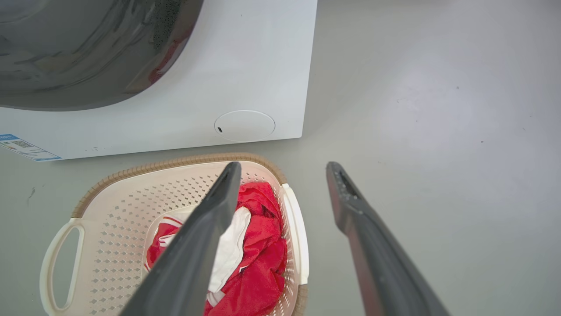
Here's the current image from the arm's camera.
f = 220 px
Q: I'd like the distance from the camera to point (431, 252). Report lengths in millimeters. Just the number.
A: 387
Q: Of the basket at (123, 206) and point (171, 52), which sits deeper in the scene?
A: basket at (123, 206)
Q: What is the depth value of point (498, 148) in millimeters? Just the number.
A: 473
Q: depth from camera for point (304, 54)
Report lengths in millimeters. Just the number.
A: 278
